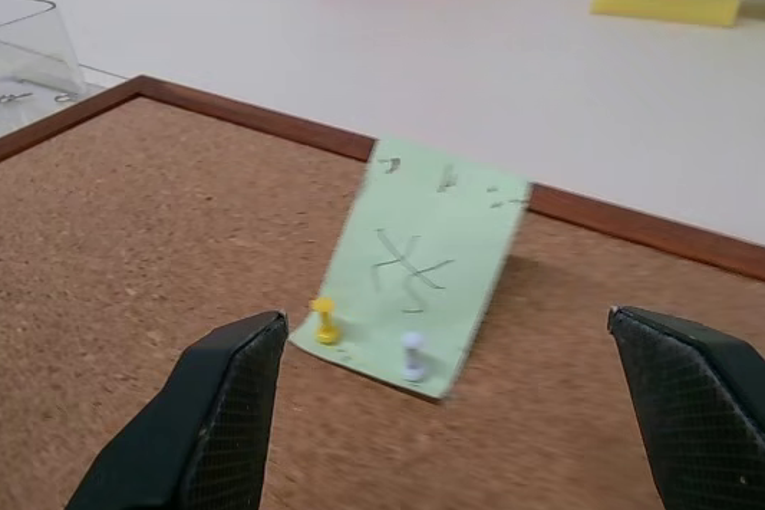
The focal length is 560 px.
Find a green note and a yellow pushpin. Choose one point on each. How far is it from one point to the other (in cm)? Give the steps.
Green note: at (422, 270), depth ≈ 17.1 cm
Yellow pushpin: at (325, 321), depth ≈ 16.4 cm
Difference across the image ≈ 3.2 cm
Depth difference = 17.1 − 16.4 = 0.7 cm
Straight-line distance = √(difference across the image² + depth difference²) = √(3.2² + 0.7²) = 3.3 cm
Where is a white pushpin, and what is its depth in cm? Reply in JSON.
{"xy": [414, 354], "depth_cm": 16.1}
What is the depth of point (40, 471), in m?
0.137
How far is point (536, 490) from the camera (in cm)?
13.1
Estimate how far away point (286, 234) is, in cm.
20.8
